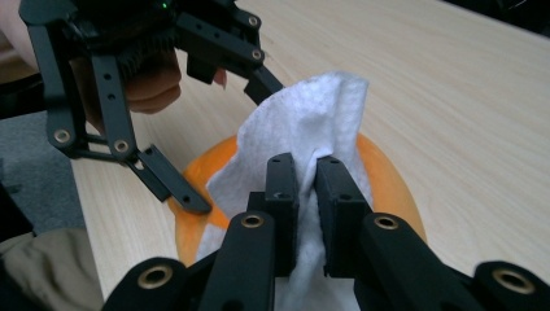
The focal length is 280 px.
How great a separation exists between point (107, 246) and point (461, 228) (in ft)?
0.910

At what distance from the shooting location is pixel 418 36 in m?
0.408

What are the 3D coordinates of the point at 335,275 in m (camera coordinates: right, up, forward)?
(0.016, -0.033, 0.076)

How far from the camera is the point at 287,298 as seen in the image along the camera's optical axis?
79 millimetres

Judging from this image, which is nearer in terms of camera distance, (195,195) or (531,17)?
(195,195)

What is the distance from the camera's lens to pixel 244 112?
317 mm

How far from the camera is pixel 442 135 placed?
0.281 m

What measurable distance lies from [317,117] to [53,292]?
34.3 centimetres

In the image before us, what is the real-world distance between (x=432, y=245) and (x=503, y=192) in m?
0.088

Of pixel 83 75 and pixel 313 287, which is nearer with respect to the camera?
pixel 313 287

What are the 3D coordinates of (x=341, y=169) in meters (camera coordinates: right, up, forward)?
(0.021, -0.004, 0.090)

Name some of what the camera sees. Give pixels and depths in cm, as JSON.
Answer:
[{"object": "white tissue", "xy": [311, 123], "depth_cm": 10.1}]

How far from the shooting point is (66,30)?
13.0cm

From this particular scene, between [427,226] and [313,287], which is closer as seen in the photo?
[313,287]

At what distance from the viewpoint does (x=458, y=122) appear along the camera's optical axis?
11.49 inches

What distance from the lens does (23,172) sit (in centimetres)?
113.4

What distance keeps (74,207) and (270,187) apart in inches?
47.65

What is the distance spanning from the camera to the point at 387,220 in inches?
2.66
